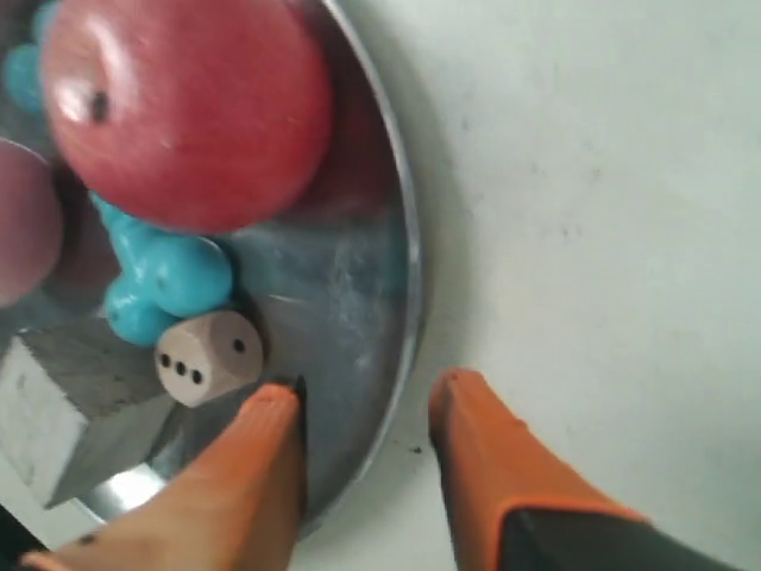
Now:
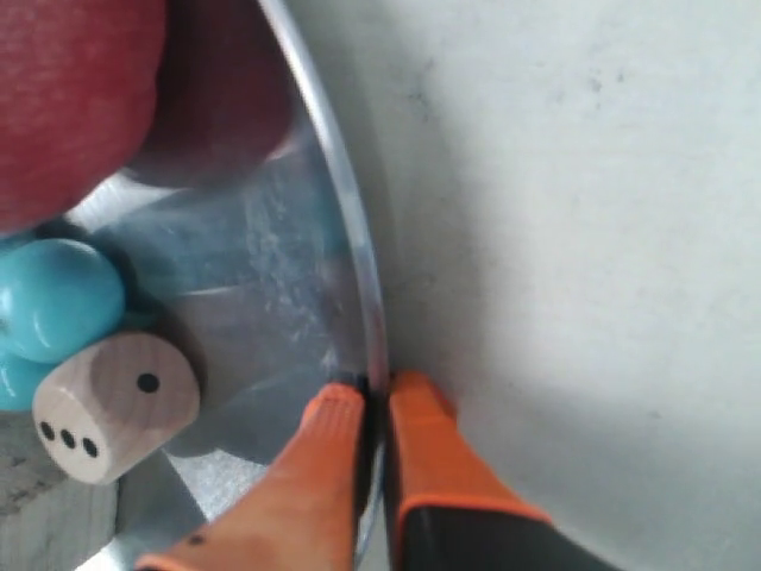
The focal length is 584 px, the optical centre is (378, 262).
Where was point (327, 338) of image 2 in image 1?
[366, 348]
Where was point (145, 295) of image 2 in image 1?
[245, 293]
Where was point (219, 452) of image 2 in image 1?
hidden
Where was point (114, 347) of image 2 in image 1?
[226, 321]
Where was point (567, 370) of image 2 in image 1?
[508, 390]
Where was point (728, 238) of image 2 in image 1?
[606, 328]
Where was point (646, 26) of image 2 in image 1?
[581, 209]
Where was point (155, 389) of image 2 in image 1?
[242, 351]
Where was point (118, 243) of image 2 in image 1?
[238, 250]
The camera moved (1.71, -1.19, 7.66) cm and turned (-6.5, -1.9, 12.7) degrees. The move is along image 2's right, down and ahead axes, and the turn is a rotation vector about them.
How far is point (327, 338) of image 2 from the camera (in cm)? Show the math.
Match in image 1: (366, 348)
Lens distortion: small
Corrected for the turn = (366, 348) rotated by (6.5, 1.9, -12.7) degrees = (397, 280)
Shift in x = 397 − 327 = 70 px
Pixels from centre = 397 − 378 = 19 px
Depth = (focal length × move right − pixels from centre × move ahead) / shift = (584 × 1.71 − 19 × 7.66) / 70 = (998.64 − 145.54) / 70 = 853.1 / 70 = 12.2 cm
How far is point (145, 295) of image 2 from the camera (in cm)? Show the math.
Match in image 1: (245, 293)
Lens distortion: small
Corrected for the turn = (245, 293) rotated by (6.5, 1.9, -12.7) degrees = (268, 253)
Shift in x = 268 − 145 = 123 px
Pixels from centre = 268 − 378 = -110 px
Depth = (focal length × move right − pixels from centre × move ahead) / shift = (584 × 1.71 − (-110) × 7.66) / 123 = (998.64 − (-842.6)) / 123 = 1841.24 / 123 = 15.0 cm
